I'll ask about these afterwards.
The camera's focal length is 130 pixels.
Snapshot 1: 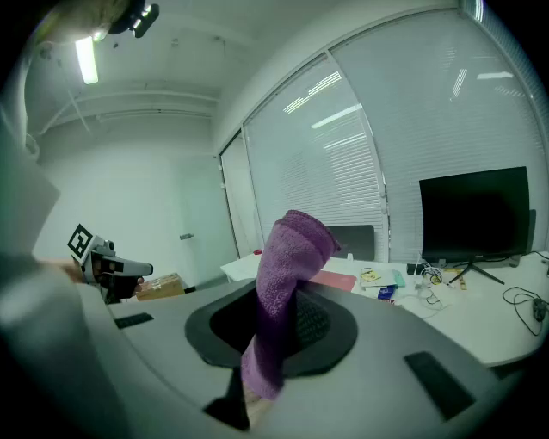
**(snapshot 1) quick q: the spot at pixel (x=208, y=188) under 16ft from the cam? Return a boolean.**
True

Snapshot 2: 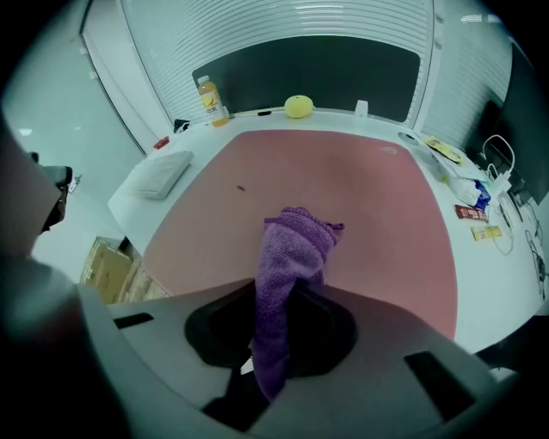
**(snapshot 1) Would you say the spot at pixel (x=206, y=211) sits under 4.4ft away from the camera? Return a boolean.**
False

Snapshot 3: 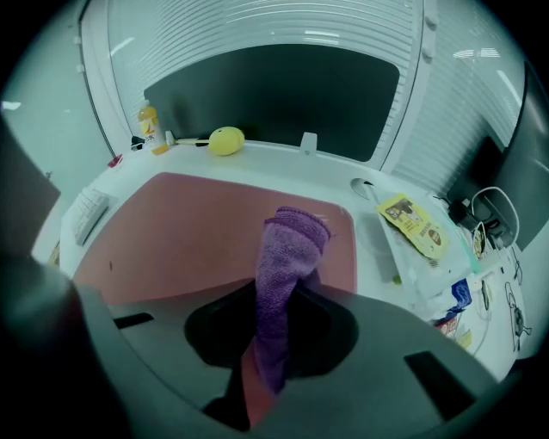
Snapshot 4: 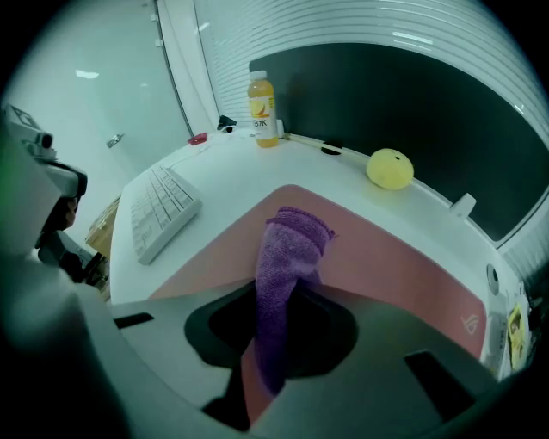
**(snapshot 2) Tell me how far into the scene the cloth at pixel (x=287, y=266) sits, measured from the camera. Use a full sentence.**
The cloth at pixel (x=287, y=266) is at a depth of 0.3ft.

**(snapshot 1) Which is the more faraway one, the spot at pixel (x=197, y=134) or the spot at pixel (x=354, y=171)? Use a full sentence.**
Of the spot at pixel (x=197, y=134) and the spot at pixel (x=354, y=171), the more distant from the viewpoint is the spot at pixel (x=197, y=134).

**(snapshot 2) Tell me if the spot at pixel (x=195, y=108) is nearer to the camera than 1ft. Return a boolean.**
False

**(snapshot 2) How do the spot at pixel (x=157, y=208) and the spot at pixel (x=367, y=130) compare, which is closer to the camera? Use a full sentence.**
Measured from the camera, the closer of the spot at pixel (x=157, y=208) and the spot at pixel (x=367, y=130) is the spot at pixel (x=157, y=208).

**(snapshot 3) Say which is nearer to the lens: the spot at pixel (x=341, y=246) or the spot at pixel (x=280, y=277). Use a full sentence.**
Of the spot at pixel (x=280, y=277) and the spot at pixel (x=341, y=246), the one nearer the lens is the spot at pixel (x=280, y=277).

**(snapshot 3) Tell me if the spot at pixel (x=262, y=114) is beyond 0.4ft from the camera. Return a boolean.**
True

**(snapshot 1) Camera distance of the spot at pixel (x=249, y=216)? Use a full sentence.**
Along the camera's viewing axis, the spot at pixel (x=249, y=216) is 7.5ft out.

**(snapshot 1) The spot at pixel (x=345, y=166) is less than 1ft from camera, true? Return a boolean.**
False

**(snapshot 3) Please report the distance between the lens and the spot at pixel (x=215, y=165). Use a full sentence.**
The camera sees the spot at pixel (x=215, y=165) at a depth of 0.9ft.

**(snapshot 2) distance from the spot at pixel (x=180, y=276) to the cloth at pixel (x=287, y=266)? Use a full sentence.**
The cloth at pixel (x=287, y=266) lies at a distance from the spot at pixel (x=180, y=276) of about 0.5ft.

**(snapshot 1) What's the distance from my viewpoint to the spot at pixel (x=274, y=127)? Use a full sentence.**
The camera is separated from the spot at pixel (x=274, y=127) by 3.6ft.

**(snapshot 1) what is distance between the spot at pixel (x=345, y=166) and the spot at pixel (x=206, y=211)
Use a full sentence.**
The spot at pixel (x=206, y=211) lies at a distance from the spot at pixel (x=345, y=166) of about 6.9ft.

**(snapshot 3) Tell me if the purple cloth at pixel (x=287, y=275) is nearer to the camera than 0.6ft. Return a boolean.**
True

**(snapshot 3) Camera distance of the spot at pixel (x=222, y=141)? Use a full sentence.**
Measured from the camera, the spot at pixel (x=222, y=141) is 0.9ft away.

